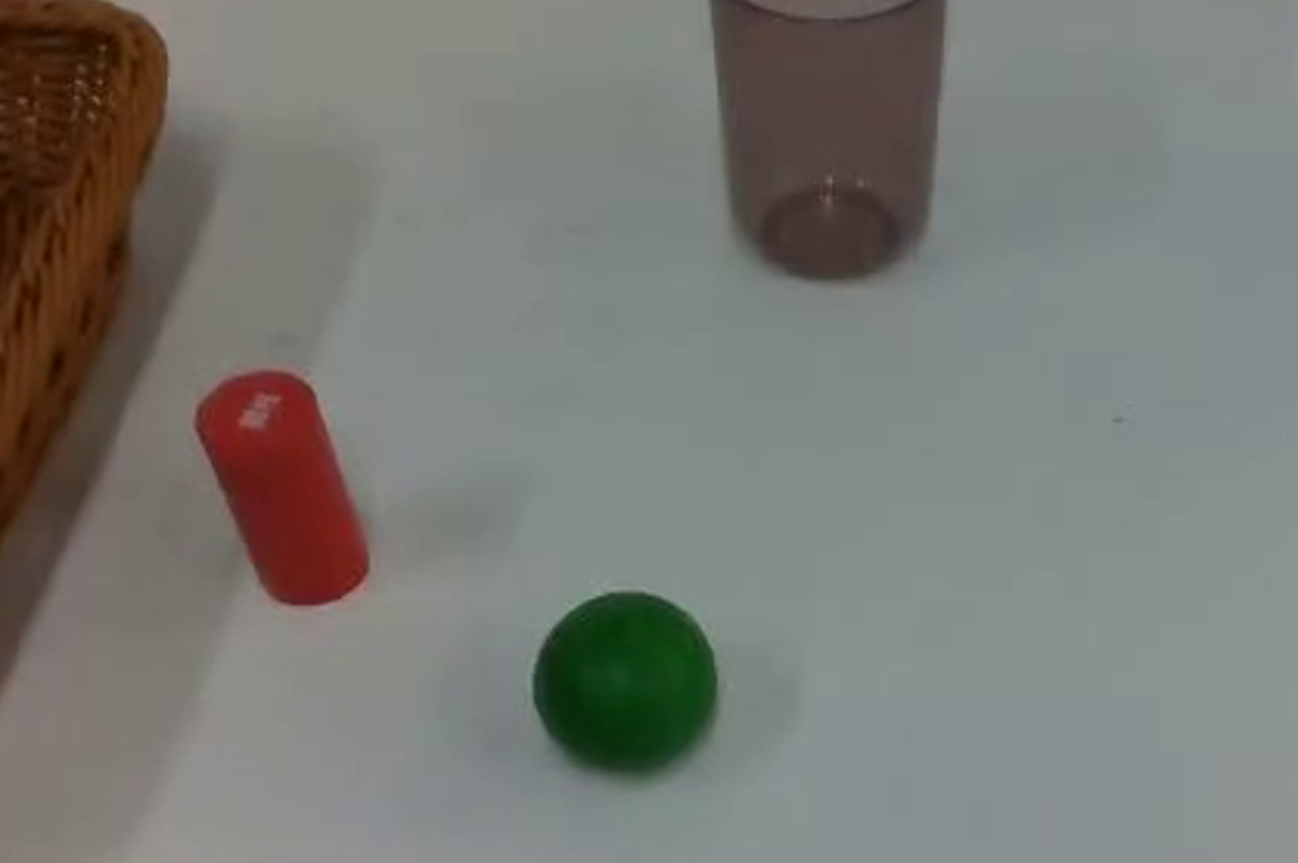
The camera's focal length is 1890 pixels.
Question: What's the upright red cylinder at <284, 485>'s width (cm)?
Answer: 2.9 centimeters

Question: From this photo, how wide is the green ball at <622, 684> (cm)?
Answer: 4.4 centimeters

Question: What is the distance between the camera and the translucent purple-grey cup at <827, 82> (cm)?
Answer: 52.1 centimeters

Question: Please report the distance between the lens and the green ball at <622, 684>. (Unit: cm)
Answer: 43.5 centimeters

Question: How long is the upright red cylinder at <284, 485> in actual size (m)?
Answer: 0.065 meters

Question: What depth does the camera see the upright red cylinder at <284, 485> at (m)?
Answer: 0.464 meters

